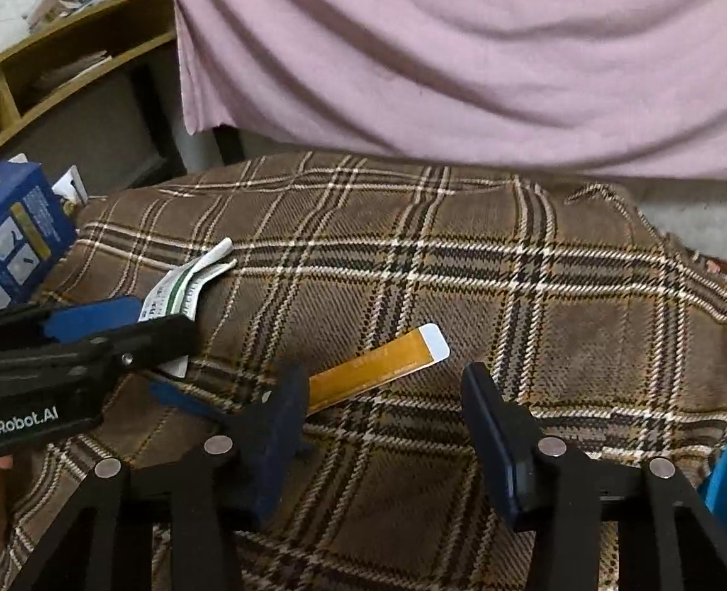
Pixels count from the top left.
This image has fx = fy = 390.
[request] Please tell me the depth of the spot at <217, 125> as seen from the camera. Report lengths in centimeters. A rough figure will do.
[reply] 88cm
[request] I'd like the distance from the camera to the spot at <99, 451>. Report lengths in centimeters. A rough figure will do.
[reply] 13cm
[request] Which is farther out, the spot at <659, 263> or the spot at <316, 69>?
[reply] the spot at <316, 69>
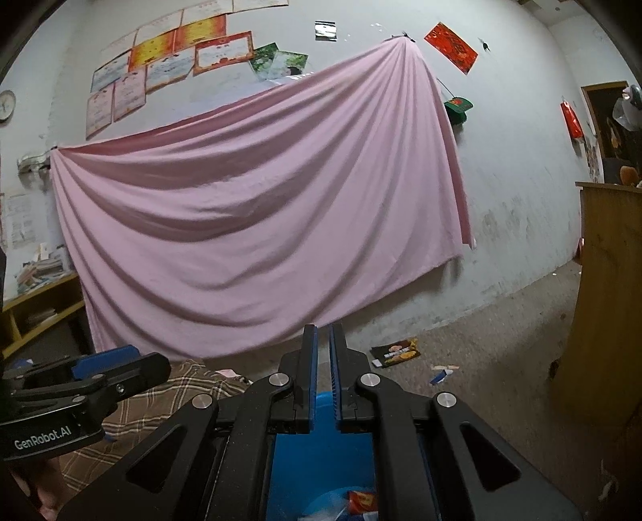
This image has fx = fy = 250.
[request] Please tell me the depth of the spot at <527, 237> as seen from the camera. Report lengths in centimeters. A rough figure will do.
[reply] 114cm
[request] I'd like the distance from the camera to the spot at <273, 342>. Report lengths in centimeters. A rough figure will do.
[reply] 91cm
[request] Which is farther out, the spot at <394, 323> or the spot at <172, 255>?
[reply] the spot at <394, 323>
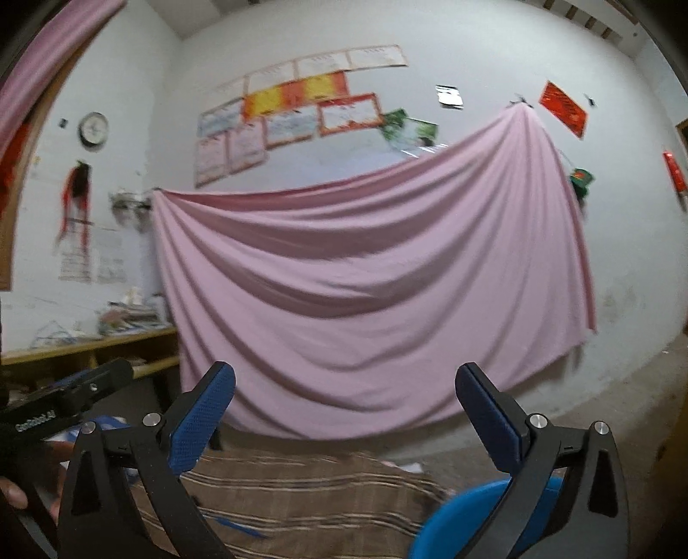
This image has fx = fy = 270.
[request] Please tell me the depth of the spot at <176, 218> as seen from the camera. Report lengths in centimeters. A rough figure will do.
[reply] 99cm
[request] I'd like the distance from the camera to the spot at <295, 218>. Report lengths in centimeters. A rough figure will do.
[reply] 94cm
